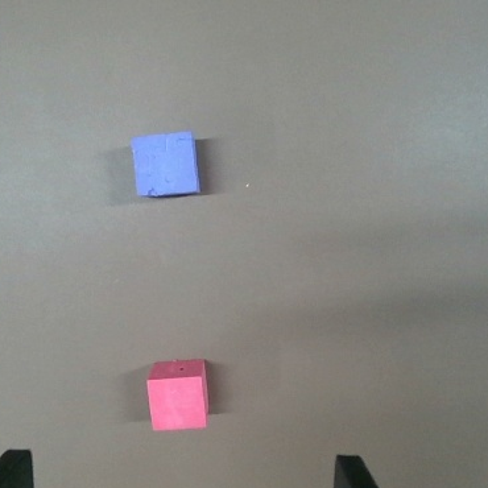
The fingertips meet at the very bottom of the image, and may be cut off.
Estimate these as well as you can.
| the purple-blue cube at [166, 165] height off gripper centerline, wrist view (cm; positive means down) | -15.6 |
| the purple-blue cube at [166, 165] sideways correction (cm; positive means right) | -4.0 |
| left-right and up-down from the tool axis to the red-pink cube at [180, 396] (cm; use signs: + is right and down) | [-3.0, 8.6] |
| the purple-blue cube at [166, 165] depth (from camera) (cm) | 51.0 |
